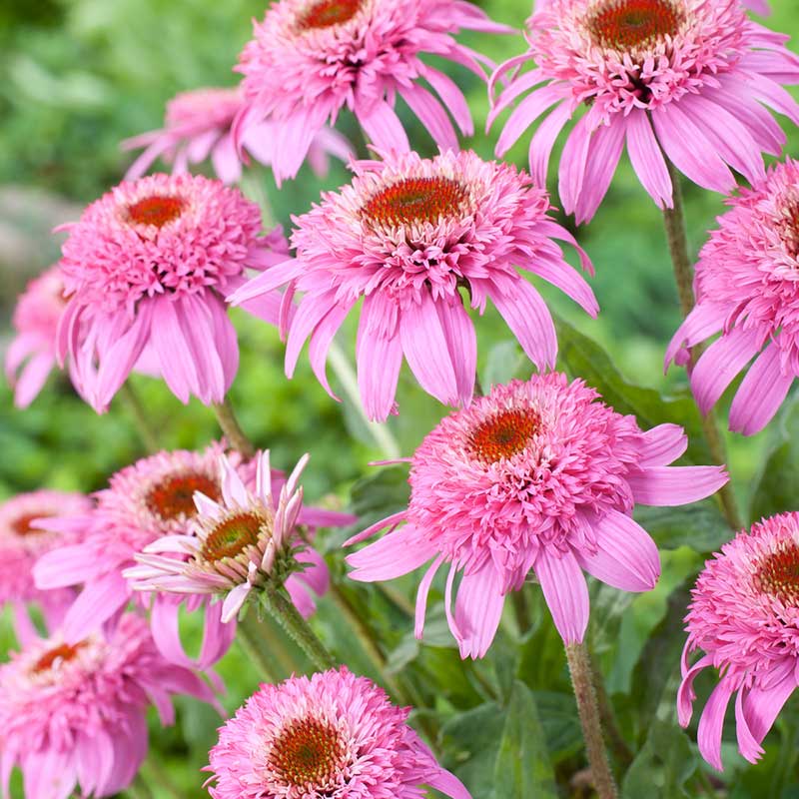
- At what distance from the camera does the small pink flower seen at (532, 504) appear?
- Approx. 39.6 cm
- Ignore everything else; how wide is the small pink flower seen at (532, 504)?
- Approx. 7.6 cm
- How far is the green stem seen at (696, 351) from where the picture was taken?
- Approx. 47.9 cm
